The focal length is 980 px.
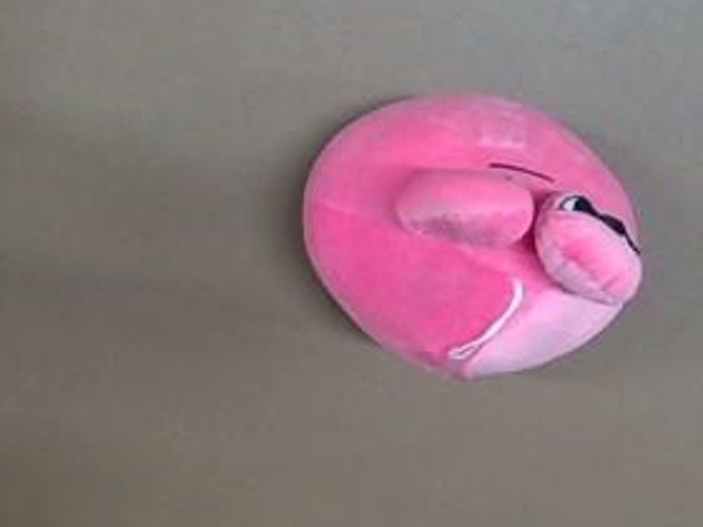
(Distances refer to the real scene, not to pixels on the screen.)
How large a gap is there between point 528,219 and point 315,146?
0.681ft

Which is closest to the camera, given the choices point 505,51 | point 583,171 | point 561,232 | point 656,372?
point 561,232

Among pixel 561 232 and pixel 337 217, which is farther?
pixel 337 217

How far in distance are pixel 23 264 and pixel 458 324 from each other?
0.303m

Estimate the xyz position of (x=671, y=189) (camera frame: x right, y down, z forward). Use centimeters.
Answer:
(19.7, -4.6, 60.8)

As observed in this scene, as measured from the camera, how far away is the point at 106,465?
0.661m

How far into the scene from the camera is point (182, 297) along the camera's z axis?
0.633 meters

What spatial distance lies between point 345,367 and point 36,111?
257 mm

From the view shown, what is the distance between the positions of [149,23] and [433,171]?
0.242 meters

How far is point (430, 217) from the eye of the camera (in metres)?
0.439

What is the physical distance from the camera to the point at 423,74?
0.597 meters

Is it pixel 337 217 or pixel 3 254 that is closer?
pixel 337 217

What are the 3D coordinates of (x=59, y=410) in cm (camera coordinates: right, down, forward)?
(-20.0, 10.0, 65.3)

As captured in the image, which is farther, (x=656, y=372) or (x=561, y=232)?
(x=656, y=372)

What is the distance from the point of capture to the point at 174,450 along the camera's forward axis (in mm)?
657

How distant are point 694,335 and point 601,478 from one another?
11.3 cm

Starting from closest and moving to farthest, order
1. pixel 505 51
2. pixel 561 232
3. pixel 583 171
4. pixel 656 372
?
1. pixel 561 232
2. pixel 583 171
3. pixel 505 51
4. pixel 656 372

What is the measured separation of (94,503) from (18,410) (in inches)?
3.28

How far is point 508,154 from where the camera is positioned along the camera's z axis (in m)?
0.499

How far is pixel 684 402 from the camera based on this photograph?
639 millimetres

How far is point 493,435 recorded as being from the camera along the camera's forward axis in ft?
2.126

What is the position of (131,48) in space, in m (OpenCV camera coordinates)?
(-0.136, -0.133, 0.598)

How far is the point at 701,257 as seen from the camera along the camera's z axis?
2.025ft
